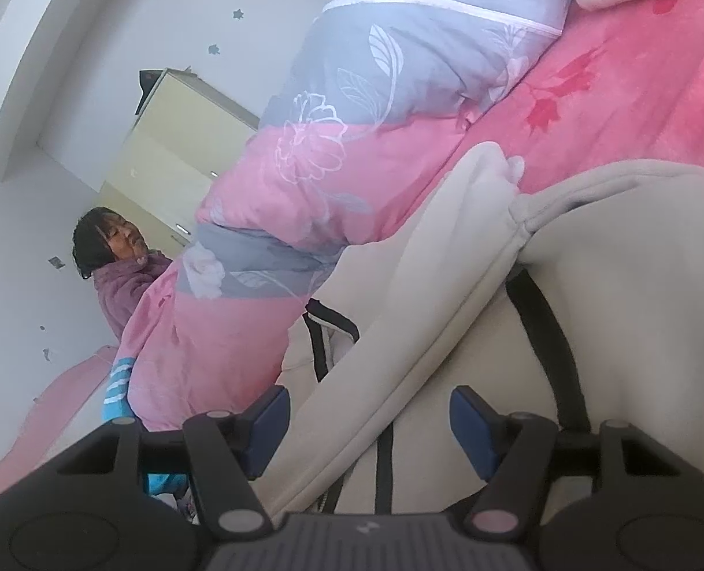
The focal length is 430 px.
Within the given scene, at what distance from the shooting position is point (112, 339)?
76.50 inches

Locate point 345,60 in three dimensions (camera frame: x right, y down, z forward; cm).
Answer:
(-1.0, -25.9, 45.1)

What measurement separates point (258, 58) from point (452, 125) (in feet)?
7.709

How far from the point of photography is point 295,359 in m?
0.507

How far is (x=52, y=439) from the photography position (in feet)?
4.176

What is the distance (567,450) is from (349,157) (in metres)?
0.456

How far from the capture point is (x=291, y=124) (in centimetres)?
51.3

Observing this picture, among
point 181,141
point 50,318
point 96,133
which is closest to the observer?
point 50,318

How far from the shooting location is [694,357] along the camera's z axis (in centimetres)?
9.1

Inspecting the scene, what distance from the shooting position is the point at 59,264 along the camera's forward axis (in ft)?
6.907

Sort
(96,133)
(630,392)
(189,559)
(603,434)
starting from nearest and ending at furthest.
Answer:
(189,559), (603,434), (630,392), (96,133)

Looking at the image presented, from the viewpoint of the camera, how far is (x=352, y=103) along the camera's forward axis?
18.25 inches

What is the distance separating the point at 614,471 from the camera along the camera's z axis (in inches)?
2.50

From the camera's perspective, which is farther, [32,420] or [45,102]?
[45,102]

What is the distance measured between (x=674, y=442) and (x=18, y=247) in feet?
9.062

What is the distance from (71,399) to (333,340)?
1.579 m

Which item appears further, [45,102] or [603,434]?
[45,102]

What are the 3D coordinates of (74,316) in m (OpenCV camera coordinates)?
(-1.427, 0.145, 1.899)

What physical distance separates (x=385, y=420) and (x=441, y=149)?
1.302ft

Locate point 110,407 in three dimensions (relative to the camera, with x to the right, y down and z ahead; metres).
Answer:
(-0.463, 0.227, 0.711)

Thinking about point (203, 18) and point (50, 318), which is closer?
point (50, 318)

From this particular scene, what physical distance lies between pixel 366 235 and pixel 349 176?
0.096 meters

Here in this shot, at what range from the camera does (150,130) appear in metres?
2.183
